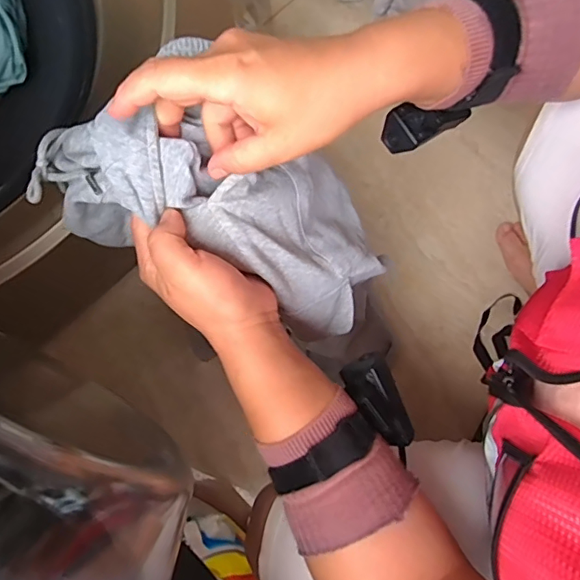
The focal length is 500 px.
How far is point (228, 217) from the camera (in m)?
0.341
